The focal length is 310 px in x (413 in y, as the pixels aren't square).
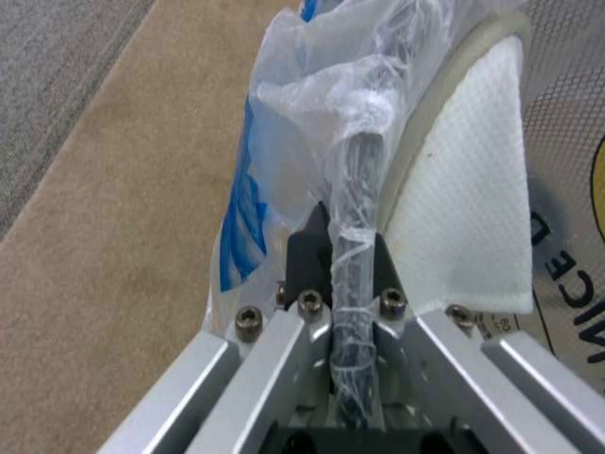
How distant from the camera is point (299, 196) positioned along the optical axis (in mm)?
136

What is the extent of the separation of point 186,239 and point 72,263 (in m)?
0.143

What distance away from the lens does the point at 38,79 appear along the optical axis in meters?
0.492

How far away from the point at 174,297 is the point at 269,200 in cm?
30.1

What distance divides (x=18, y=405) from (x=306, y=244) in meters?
0.412

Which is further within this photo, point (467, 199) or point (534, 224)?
point (534, 224)

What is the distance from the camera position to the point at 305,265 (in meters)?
0.112

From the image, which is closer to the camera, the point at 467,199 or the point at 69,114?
the point at 467,199

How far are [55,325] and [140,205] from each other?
0.148 m

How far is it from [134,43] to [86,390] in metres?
0.426

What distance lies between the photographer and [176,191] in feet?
1.465

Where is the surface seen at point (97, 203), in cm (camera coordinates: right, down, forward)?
(-28.8, -2.8, 42.7)

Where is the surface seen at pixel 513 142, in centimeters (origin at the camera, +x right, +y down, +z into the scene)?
(9.4, -2.9, 13.6)

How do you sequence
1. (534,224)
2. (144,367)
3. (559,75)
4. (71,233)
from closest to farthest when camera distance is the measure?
(559,75) < (534,224) < (144,367) < (71,233)

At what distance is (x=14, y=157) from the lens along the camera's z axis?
443mm

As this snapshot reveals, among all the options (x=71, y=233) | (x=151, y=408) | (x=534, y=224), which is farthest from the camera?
(x=71, y=233)

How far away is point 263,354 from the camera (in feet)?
0.250

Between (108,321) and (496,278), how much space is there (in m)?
0.410

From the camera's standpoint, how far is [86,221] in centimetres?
41.7

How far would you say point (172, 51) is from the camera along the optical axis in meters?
0.534

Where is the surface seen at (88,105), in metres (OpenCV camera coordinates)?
(-0.338, -0.146, 0.479)

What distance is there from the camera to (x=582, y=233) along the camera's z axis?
0.622 feet

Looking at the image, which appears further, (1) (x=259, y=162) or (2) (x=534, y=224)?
(2) (x=534, y=224)
